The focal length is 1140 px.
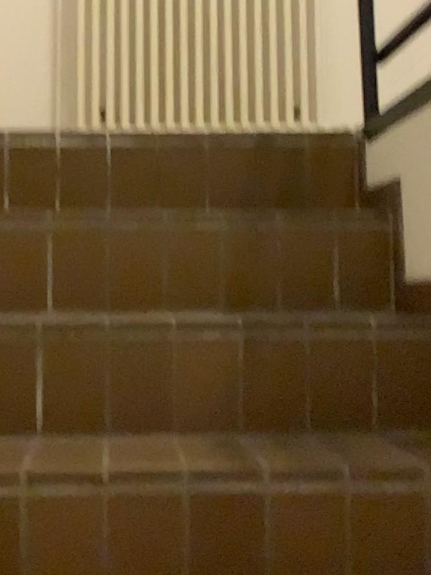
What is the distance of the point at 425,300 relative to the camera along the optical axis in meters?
1.87

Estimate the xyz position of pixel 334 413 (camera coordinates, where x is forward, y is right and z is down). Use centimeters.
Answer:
(181, 18, 19)

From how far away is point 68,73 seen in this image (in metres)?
3.48

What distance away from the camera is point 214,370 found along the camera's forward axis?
180cm

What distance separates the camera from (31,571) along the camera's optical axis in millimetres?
1496

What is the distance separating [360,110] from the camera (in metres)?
2.40

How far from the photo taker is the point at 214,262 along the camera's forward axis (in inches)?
81.9

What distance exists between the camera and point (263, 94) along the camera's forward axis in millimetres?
3433

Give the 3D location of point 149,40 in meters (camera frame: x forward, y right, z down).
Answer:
(3.46, -0.20, -0.76)

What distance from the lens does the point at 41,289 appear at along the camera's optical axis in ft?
6.70

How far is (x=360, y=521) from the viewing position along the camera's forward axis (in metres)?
1.54
